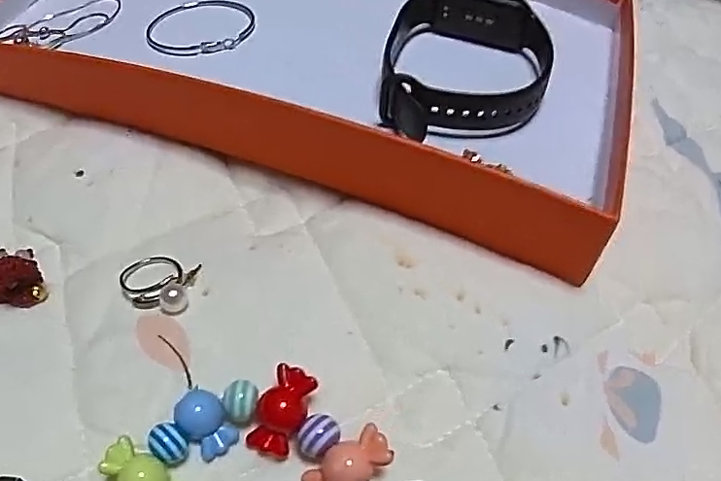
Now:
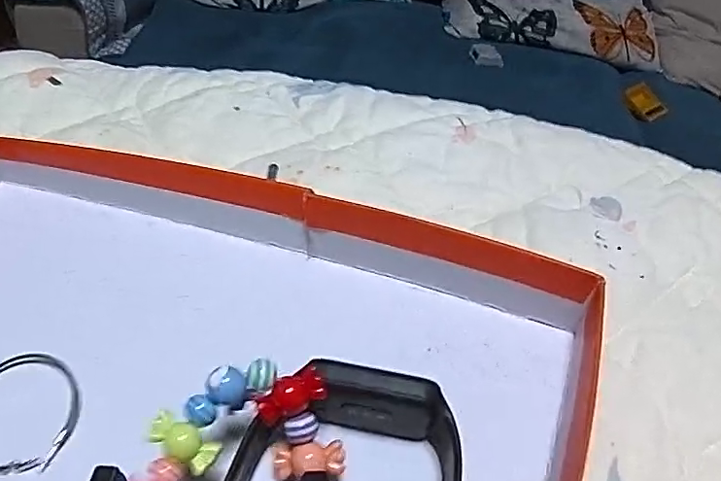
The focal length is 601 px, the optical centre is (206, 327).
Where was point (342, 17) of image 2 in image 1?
out of view
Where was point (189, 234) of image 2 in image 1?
out of view
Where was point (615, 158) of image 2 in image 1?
out of view
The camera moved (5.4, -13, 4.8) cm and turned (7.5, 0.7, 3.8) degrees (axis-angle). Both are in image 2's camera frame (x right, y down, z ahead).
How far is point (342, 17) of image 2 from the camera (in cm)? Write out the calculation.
In image 1: out of view, so can't triangulate
Depth: about 117.5 cm
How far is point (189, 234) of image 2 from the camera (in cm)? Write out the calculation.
In image 1: out of view, so can't triangulate
Depth: about 25.3 cm
